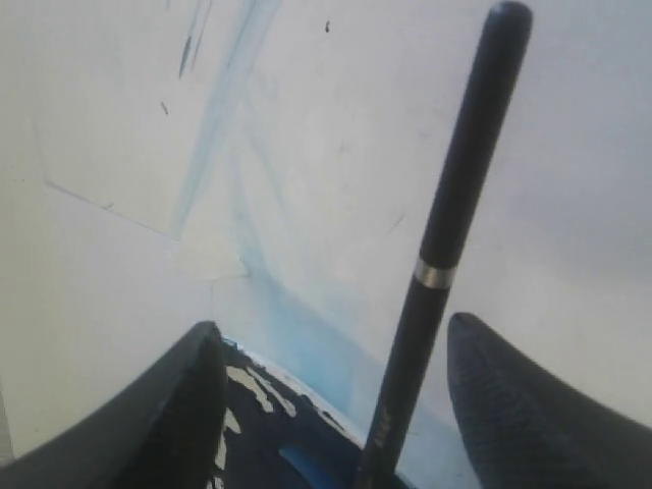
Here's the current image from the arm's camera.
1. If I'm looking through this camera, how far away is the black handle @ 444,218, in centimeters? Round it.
11 centimetres.
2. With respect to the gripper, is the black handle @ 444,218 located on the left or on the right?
Right.
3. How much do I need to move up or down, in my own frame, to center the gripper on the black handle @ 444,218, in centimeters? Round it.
Up by 4 centimetres.
